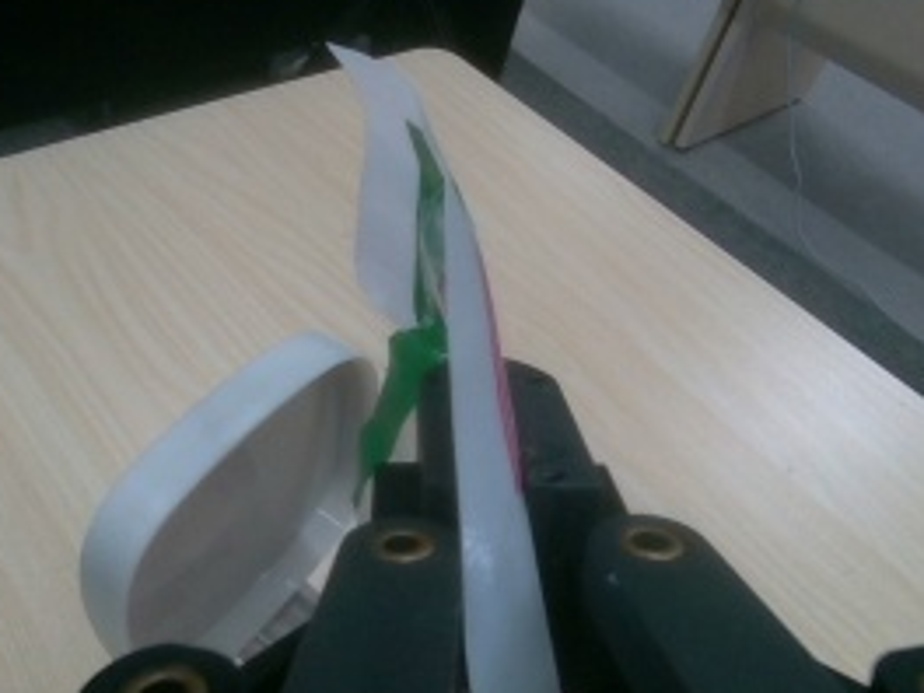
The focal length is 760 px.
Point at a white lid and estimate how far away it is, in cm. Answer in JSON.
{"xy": [183, 586], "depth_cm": 15.2}
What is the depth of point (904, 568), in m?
0.347
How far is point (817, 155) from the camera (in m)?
1.840
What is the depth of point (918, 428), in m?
0.406
